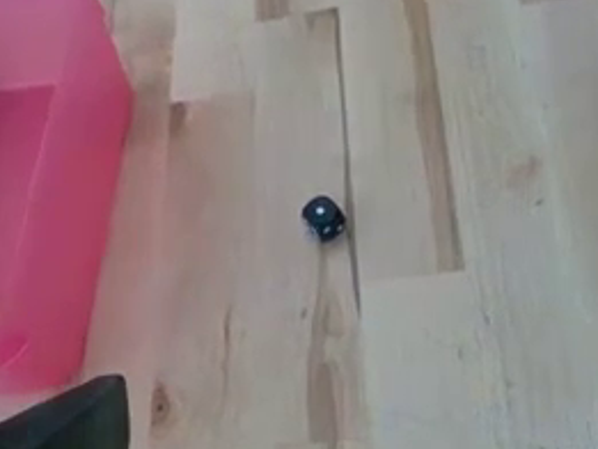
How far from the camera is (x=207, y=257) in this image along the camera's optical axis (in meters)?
0.327

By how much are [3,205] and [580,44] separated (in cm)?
28.3

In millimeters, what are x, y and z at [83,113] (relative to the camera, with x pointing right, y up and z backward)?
(-92, 47, -327)

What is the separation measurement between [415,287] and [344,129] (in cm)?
8.7

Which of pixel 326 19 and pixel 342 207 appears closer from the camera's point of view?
pixel 342 207

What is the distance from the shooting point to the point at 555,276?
287 mm

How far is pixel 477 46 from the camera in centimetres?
35.1

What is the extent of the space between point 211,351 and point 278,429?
0.045 metres

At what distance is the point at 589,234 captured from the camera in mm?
293

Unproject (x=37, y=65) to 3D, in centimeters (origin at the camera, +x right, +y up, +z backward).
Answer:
(-13.3, 8.1, -39.0)

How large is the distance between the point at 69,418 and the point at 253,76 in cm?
30.1

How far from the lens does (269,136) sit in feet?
1.158

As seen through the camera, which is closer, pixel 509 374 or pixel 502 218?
pixel 509 374

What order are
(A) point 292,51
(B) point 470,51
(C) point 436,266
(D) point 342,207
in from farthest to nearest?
(A) point 292,51 > (B) point 470,51 > (D) point 342,207 > (C) point 436,266

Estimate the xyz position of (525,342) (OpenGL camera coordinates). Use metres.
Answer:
(0.086, -0.045, -0.277)

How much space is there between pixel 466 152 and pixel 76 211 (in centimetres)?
16.8

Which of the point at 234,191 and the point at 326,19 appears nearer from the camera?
the point at 234,191

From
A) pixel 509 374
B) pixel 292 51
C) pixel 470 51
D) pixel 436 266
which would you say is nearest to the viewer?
pixel 509 374

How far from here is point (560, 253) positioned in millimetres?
291

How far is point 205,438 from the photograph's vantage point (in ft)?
0.940

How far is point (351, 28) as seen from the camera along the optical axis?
374 millimetres

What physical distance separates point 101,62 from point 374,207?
5.62 inches

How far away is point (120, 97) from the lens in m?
0.370
